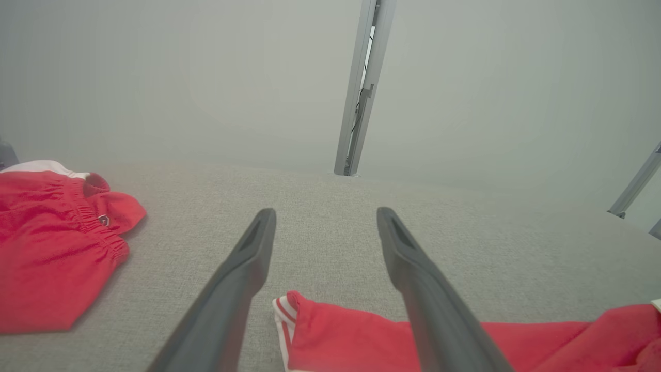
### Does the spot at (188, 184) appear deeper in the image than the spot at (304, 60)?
no

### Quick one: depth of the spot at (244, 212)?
321 mm or so.

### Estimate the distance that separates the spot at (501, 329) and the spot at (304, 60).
roughly 611 mm

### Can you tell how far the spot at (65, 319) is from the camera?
Maybe 171 mm.

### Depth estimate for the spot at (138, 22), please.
542 mm, roughly.

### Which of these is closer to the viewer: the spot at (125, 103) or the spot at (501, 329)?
The spot at (501, 329) is nearer.

